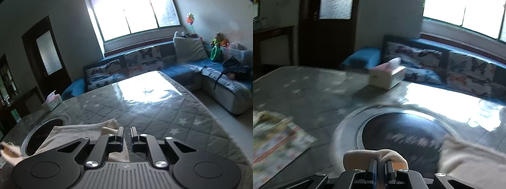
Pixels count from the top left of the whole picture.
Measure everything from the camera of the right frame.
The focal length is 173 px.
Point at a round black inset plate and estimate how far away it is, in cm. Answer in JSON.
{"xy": [402, 129], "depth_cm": 39.8}
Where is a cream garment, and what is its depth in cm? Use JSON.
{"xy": [485, 171], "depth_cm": 29.5}
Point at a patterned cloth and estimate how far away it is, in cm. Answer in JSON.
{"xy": [262, 150], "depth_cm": 26.6}
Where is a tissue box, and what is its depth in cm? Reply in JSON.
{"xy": [387, 76], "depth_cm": 54.3}
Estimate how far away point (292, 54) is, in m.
2.197
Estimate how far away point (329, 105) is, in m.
0.444
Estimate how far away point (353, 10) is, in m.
1.825
